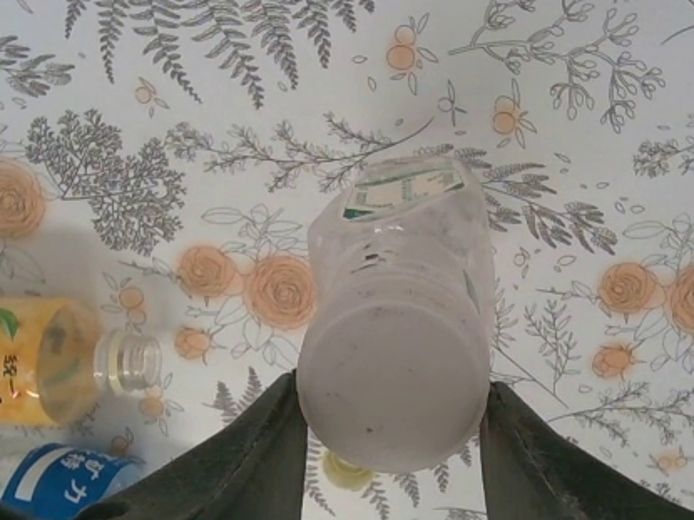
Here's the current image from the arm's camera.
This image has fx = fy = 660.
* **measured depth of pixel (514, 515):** 10 cm
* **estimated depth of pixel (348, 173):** 33 cm
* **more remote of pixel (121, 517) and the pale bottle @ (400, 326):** the pale bottle @ (400, 326)
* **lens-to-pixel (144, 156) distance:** 34 cm
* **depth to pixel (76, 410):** 33 cm
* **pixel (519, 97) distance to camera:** 31 cm
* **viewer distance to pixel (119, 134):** 34 cm
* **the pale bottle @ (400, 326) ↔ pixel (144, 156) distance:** 24 cm
